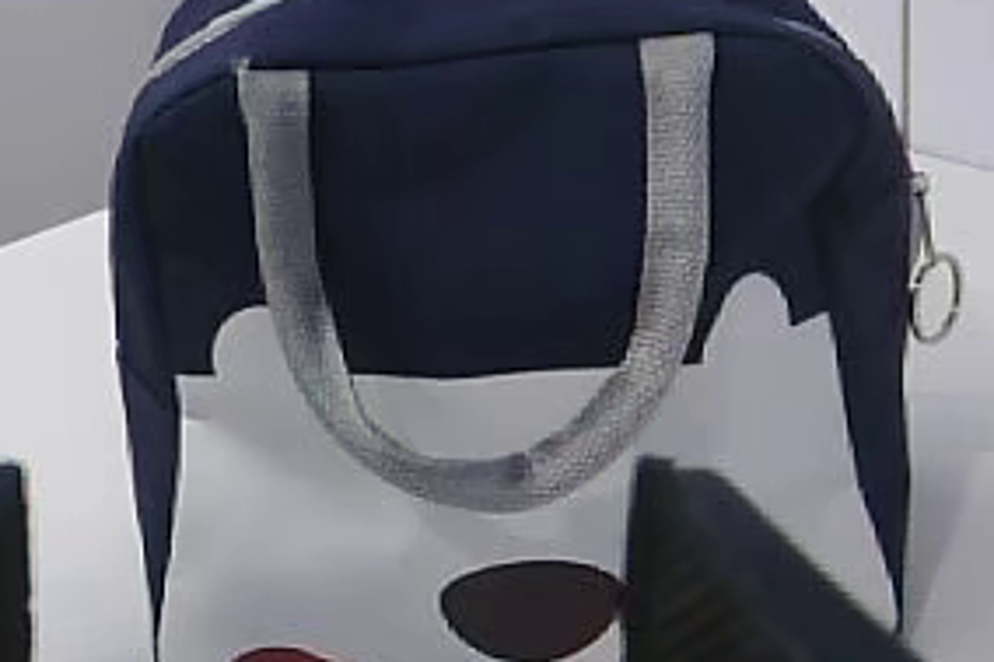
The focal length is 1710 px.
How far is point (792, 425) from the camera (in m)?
0.50
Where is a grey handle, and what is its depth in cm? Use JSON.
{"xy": [600, 432], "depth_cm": 44.6}
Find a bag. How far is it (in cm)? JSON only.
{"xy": [509, 204], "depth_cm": 46.7}
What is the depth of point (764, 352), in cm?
48.7
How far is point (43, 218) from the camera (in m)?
1.40
